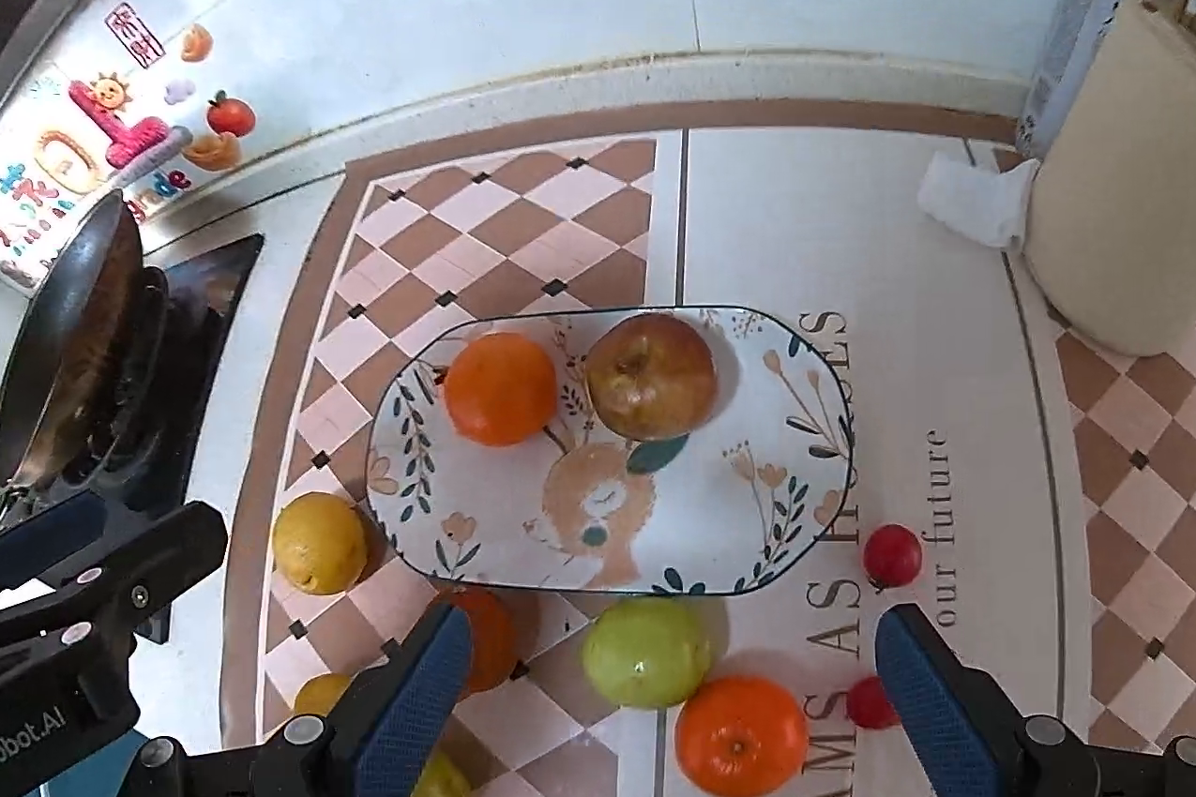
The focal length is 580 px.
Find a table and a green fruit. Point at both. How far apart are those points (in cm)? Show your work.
Table: at (911, 239), depth ≈ 34.5 cm
Green fruit: at (645, 652), depth ≈ 24.4 cm
Difference in the image plane ≈ 28.7 cm
Depth difference = 34.5 - 24.4 = 10.1 cm
Distance = sqrt(difference in the image plane^2 + depth difference^2) = sqrt(28.7^2 + 10.1^2) = 30.4 cm
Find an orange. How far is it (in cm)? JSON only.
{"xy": [742, 738], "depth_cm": 23.0}
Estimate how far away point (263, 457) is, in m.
0.362
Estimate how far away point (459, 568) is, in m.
0.293
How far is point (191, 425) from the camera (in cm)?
38.1
